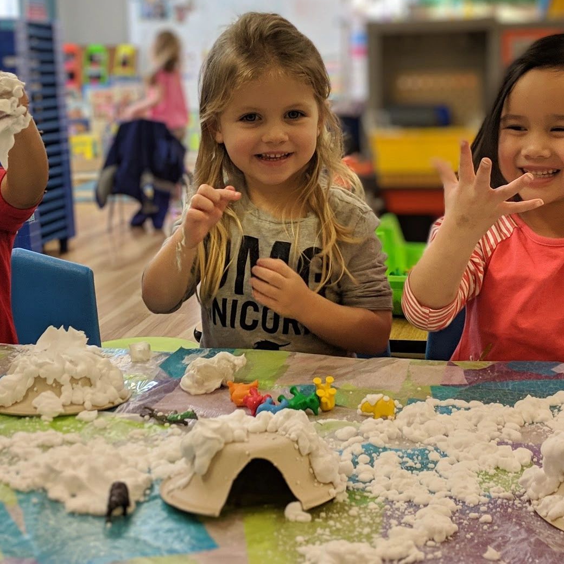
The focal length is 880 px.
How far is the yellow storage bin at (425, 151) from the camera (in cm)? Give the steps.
Edge pixels: (369, 140), (472, 138)
True size ≈ 32.8 cm
Size in the image = √((472 - 369)² + (140 - 138)²) = 103 px
Distance from the camera = focal length × true size / size in the image = 880 × 32.8 / 103 = 280.2 cm
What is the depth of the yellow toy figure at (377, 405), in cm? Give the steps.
Edge pixels: (358, 406), (396, 406)
True size ≈ 3.4 cm
Size in the image = 396 - 358 = 38 px
Distance from the camera = focal length × true size / size in the image = 880 × 3.4 / 38 = 78.7 cm
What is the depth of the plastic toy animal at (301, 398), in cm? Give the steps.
Edge pixels: (278, 397), (319, 407)
True size ≈ 3.8 cm
Size in the image = √((319 - 278)² + (407 - 397)²) = 42 px
Distance from the camera = focal length × true size / size in the image = 880 × 3.8 / 42 = 79.6 cm
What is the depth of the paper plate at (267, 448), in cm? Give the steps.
Edge pixels: (163, 499), (332, 485)
True size ≈ 12.2 cm
Size in the image = √((332 - 163)² + (499 - 485)²) = 170 px
Distance from the camera = focal length × true size / size in the image = 880 × 12.2 / 170 = 63.2 cm
